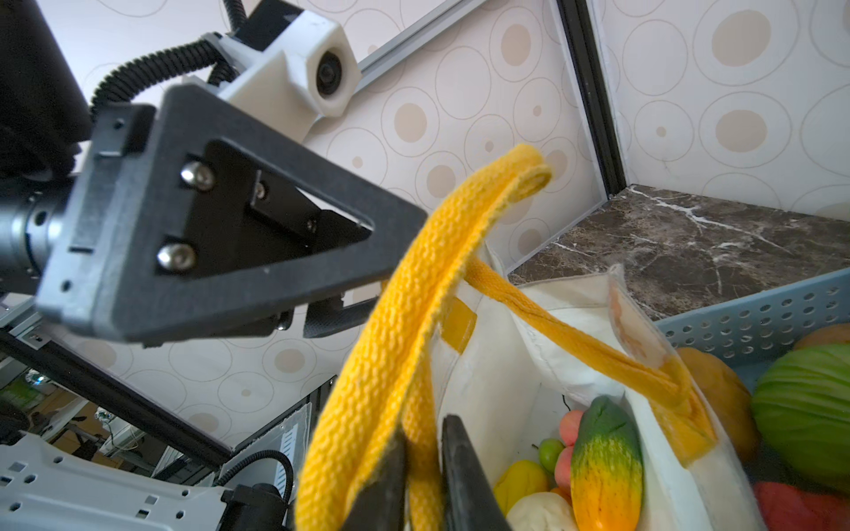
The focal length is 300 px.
[INFO] the handle strap at pixel (459, 257) depth estimate: 7.5 centimeters
[INFO] lateral correction for the handle strap at pixel (459, 257): Right by 1.0 centimeters
[INFO] Wrist camera up/down from the gripper axis toward the handle strap at pixel (459, 257): Up
